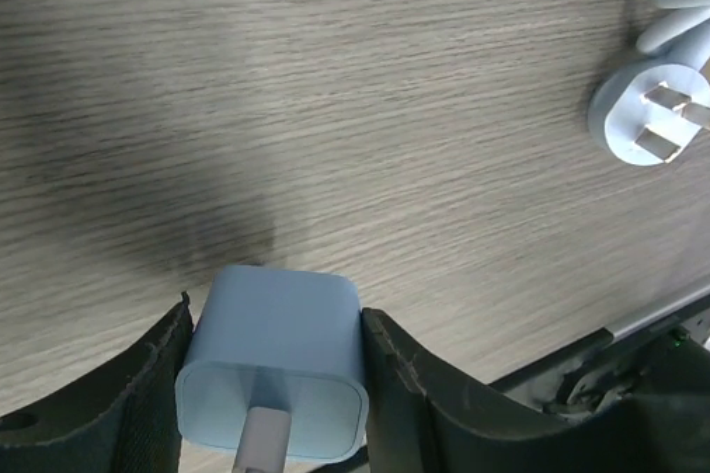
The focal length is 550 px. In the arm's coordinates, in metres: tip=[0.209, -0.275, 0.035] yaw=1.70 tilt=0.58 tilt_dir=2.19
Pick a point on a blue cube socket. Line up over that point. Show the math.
Blue cube socket: pixel (277, 343)
Spot straight below the gripper: (239, 271)
Offset right in the image ~ -0.012 m (measured in the arm's xy plane; from this camera angle, the point appears right of the landing spot)
Offset up in the image ~ 0.015 m (measured in the arm's xy plane; from this camera angle, the point appears below the landing spot)
Image right, in the arm's axes = (cos(yaw), sin(yaw)) = (cos(1.70), sin(1.70)) = (-0.129, 0.992)
Image up, in the arm's axes = (-sin(yaw), cos(yaw)) = (-0.992, -0.129)
Move = offset right * image right + offset up * image up = -0.012 * (-0.129, 0.992) + 0.015 * (-0.992, -0.129) = (-0.013, -0.014) m
New position = tip + move = (0.209, -0.275) + (-0.013, -0.014) = (0.196, -0.289) m
Distance to move = sqrt((-0.013)**2 + (-0.014)**2) = 0.019 m
Lined up before the move (within 0.02 m)? 0.019 < 0.02, so yes
